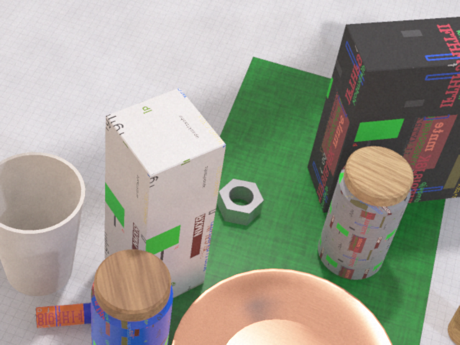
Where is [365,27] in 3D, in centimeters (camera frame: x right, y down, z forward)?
(11.9, -12.7, 80.8)

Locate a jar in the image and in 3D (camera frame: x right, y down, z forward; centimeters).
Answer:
(131,300), at (-7.3, 9.5, 68.2)

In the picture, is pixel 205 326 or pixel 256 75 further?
pixel 256 75

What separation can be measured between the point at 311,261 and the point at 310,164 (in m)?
0.114

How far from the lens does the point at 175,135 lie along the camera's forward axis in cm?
70.5

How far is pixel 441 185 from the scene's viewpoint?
93.0 centimetres

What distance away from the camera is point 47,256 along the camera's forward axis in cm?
77.2

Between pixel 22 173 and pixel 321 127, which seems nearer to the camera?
pixel 22 173

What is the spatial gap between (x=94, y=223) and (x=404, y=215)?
31.1 centimetres

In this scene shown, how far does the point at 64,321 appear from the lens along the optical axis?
2.627 feet

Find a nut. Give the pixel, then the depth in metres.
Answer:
[243, 193], 0.916 metres

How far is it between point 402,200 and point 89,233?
29.8cm

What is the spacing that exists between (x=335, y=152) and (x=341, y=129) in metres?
0.032

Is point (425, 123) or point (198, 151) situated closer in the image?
point (198, 151)

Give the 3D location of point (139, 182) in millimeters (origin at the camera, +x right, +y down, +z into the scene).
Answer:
(-69, 7, 701)

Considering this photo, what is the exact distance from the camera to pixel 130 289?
0.688 metres

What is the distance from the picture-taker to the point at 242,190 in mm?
913

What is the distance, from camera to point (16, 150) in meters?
0.934

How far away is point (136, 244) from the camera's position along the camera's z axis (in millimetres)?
764
